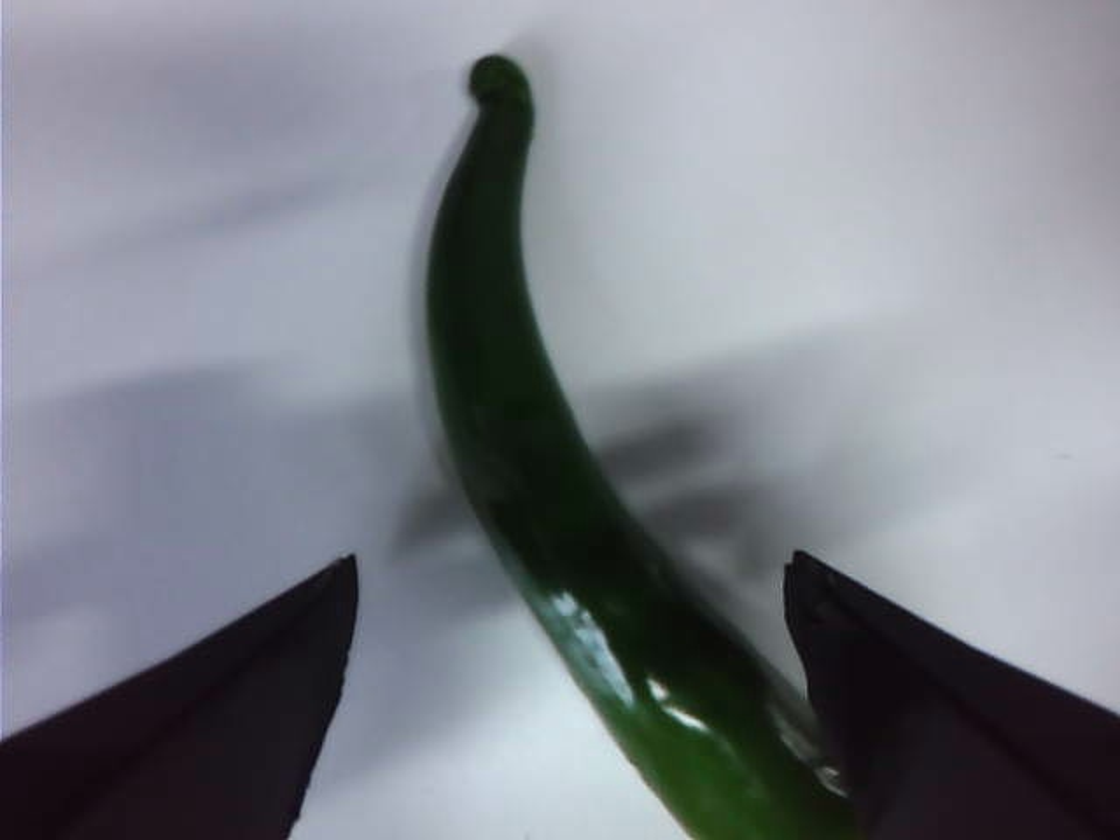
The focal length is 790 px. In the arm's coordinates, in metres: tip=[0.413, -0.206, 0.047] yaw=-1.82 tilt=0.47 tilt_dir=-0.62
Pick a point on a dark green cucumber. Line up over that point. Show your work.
Dark green cucumber: at (506, 385)
Going straight down, the gripper lands at: (572, 581)
Offset right in the picture ≈ -0.011 m
Offset up in the picture ≈ 0.033 m
Picture right, in the arm's axes = (cos(yaw), sin(yaw)) = (cos(-1.82), sin(-1.82)) = (-0.247, -0.969)
Picture up, in the arm's axes = (-sin(yaw), cos(yaw)) = (0.969, -0.247)
Move = offset right × picture right + offset up × picture up = -0.011 × (-0.247, -0.969) + 0.033 × (0.969, -0.247) = (0.035, 0.003) m
Goal = tip + move = (0.413, -0.206) + (0.035, 0.003) = (0.448, -0.203) m
Distance to move = √(0.035² + 0.003²) = 0.035 m
Lined up already (within 0.02 m)? 0.035 ≥ 0.02, so no
